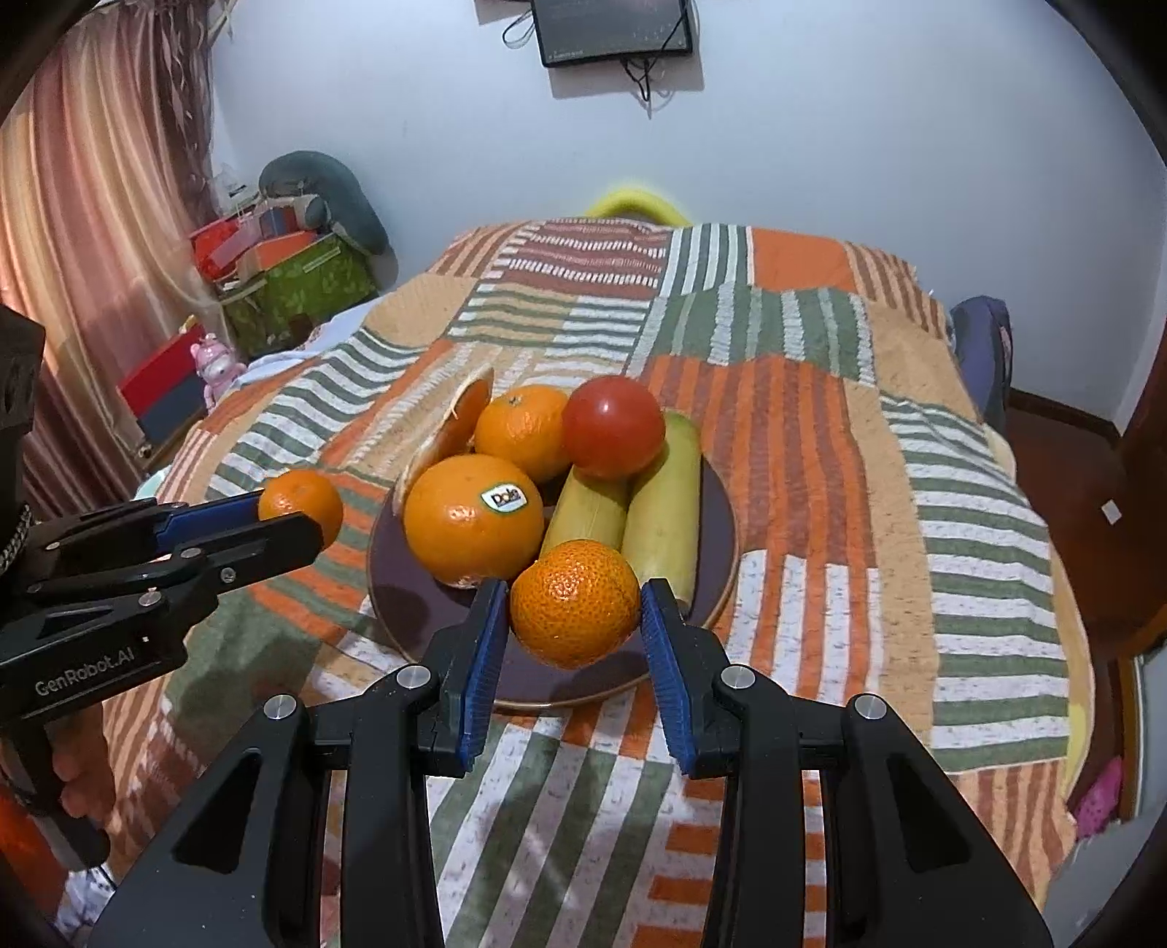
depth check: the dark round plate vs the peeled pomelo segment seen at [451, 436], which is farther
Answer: peeled pomelo segment
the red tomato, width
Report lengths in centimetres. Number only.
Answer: 5
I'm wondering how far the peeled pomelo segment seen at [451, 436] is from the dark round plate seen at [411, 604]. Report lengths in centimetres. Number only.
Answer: 9
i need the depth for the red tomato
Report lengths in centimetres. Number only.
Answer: 20
